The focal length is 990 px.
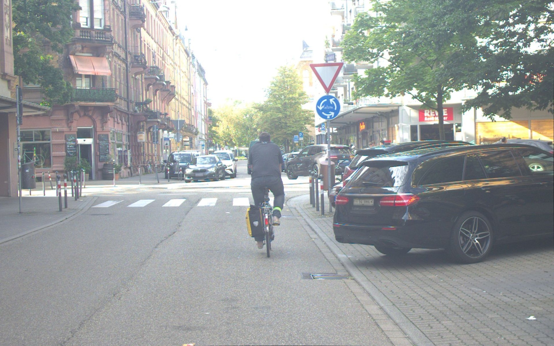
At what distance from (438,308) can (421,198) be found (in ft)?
9.85

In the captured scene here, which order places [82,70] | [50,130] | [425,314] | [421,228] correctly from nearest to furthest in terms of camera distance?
[425,314] → [421,228] → [82,70] → [50,130]

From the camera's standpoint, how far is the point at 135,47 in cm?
6924

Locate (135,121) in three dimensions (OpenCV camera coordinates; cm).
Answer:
(-972, -330, 6863)

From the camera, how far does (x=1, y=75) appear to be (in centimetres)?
3261

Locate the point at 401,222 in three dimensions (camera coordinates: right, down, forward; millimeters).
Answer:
(1567, 652, 12279)

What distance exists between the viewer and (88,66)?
185 feet

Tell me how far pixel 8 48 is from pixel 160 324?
26596 millimetres

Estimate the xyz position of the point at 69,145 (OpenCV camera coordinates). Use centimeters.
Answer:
(-1183, -138, 5674)

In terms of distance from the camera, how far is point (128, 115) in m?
64.9

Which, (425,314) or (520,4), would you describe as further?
(520,4)

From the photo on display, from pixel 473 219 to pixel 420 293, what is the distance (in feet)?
7.64

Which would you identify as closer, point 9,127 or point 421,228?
point 421,228

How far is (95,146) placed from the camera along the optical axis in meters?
66.9

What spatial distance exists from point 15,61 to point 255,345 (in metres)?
28.1

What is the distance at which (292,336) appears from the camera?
825cm

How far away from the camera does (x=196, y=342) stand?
312 inches

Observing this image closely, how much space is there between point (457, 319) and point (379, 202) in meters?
4.11

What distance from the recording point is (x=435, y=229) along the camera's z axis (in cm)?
1217

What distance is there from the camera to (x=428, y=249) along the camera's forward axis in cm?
1224

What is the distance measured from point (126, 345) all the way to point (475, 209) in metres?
5.92

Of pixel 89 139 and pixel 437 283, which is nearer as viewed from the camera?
pixel 437 283

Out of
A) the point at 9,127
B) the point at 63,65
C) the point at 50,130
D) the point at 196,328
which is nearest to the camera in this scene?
the point at 196,328
